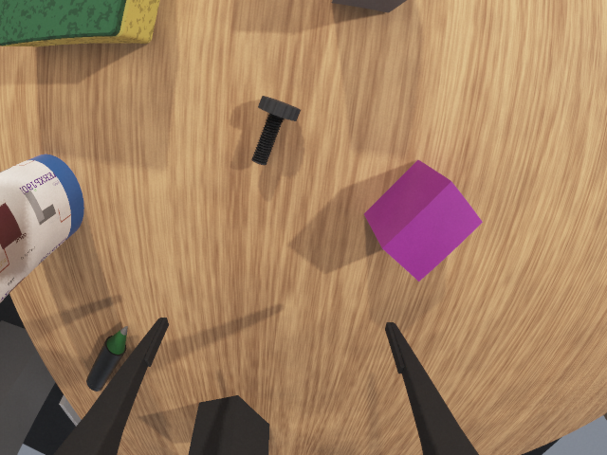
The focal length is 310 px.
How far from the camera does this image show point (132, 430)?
28.2cm

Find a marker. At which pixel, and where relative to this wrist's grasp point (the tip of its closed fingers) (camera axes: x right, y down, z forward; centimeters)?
(107, 360), offset (-14.1, 5.8, 5.5)

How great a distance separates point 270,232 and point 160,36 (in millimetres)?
123

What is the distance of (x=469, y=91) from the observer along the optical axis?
0.143 metres

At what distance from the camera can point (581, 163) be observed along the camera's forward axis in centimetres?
16.1

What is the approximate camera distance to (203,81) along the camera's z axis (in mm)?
138

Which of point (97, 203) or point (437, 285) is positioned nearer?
point (97, 203)

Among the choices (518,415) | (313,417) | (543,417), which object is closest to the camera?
(313,417)

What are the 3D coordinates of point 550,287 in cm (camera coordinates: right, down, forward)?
(21.4, 5.2, 20.8)

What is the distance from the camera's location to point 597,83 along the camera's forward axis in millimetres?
135

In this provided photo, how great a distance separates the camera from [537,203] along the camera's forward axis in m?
0.173

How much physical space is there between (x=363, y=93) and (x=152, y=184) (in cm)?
12.3

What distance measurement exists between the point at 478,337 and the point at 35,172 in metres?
0.336

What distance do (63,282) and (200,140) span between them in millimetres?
161

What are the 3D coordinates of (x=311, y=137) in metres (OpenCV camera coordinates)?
(0.004, -0.045, 0.153)

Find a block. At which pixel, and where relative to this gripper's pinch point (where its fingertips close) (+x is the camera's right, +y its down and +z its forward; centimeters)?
(421, 219), offset (6.6, -5.1, -1.2)

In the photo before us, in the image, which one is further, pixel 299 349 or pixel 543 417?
pixel 543 417

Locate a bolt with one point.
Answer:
(272, 126)

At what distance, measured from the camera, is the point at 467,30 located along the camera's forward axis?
0.128 meters

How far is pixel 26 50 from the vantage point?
11.5 centimetres
